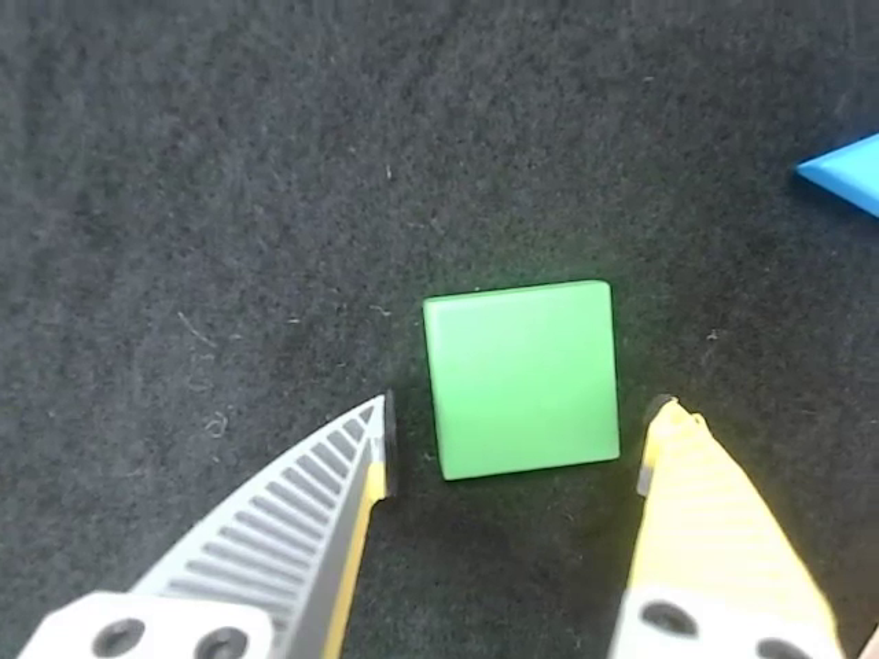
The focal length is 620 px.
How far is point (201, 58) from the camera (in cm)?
12.6
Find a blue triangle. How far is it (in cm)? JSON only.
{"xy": [841, 173], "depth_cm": 12.8}
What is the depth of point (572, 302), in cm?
12.5
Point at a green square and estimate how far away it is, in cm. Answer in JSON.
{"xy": [521, 378], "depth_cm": 12.7}
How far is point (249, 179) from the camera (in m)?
0.129
